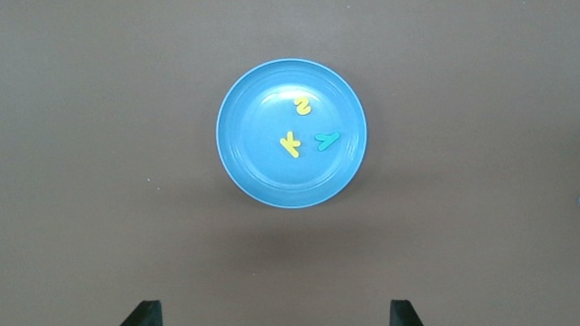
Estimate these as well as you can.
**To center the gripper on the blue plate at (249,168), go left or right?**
left

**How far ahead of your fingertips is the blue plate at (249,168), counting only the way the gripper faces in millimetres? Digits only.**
364

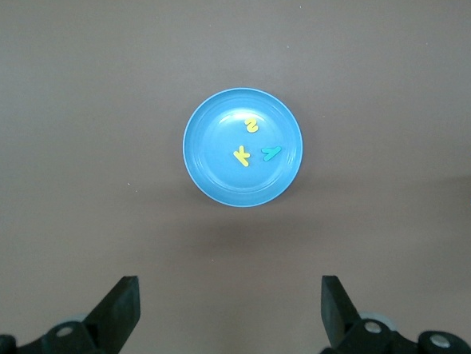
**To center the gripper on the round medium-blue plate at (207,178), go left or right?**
left

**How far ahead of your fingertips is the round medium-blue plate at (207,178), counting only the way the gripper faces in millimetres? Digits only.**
364

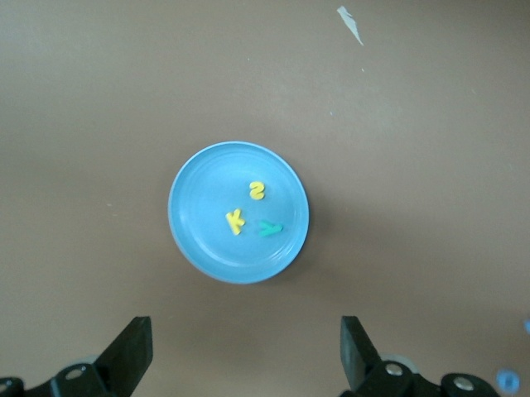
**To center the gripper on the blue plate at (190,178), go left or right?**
left

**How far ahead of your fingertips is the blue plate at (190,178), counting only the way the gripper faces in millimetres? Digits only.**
291

